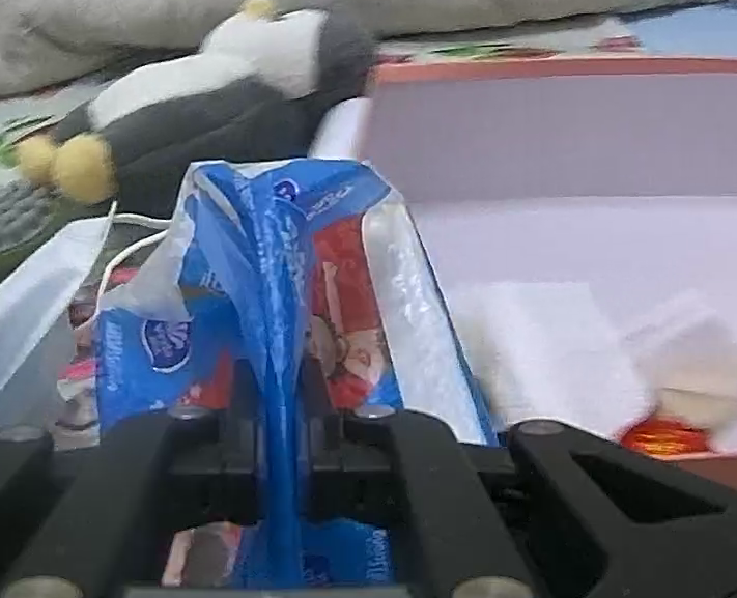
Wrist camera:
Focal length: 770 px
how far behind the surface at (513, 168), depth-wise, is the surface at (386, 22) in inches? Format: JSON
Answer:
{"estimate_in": 8.3}
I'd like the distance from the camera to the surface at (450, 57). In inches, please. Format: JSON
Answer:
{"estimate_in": 29.3}
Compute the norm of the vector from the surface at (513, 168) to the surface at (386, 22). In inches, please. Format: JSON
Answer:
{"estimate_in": 11.8}
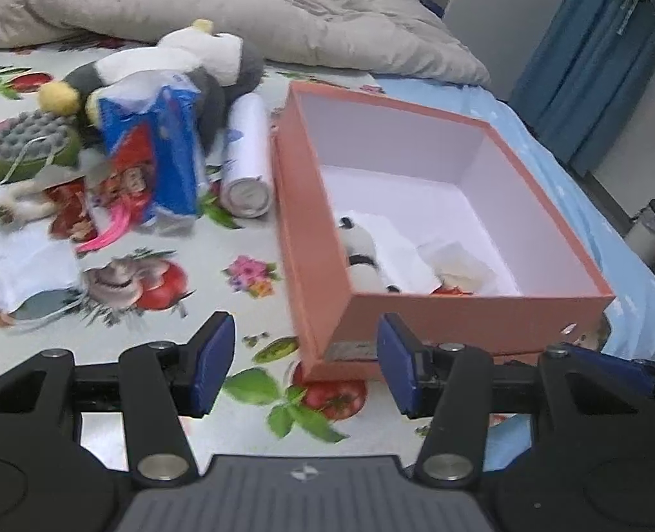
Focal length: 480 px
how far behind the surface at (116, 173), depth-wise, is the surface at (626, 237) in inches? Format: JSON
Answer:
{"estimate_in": 61.6}
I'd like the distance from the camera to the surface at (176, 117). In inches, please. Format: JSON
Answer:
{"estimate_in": 17.1}
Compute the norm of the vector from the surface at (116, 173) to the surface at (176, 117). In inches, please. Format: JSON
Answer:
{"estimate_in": 3.5}
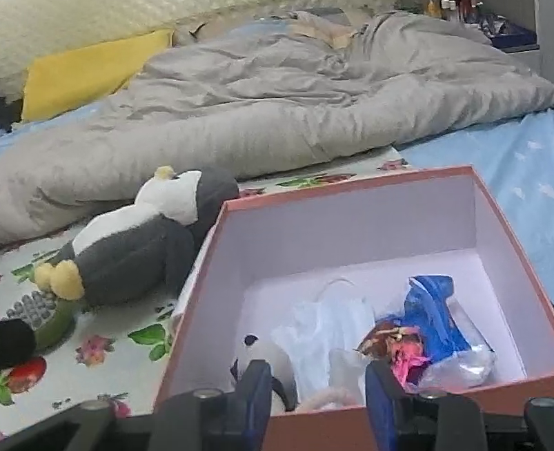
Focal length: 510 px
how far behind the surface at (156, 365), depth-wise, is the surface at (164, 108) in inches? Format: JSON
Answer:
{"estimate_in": 23.8}
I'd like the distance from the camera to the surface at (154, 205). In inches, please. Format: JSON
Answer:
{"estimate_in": 27.9}
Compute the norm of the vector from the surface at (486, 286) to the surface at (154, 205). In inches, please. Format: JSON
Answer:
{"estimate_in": 17.9}
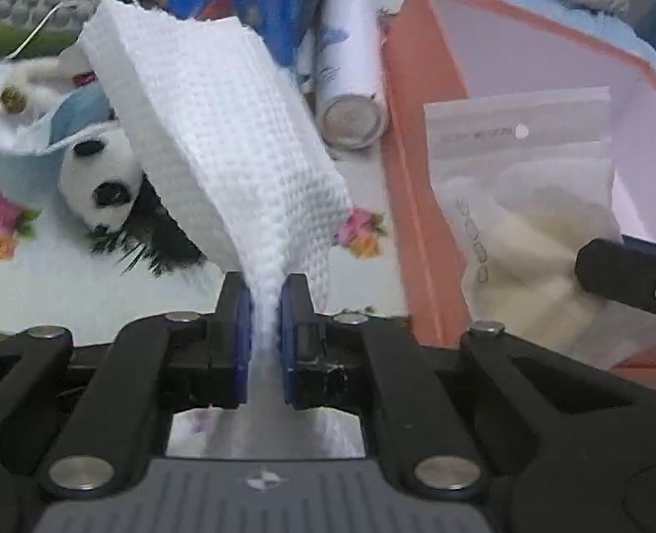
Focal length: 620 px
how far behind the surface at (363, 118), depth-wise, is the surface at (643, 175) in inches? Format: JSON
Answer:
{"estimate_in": 4.8}
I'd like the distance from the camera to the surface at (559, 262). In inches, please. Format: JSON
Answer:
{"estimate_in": 8.4}
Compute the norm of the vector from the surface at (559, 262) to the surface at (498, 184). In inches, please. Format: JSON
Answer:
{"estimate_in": 1.5}
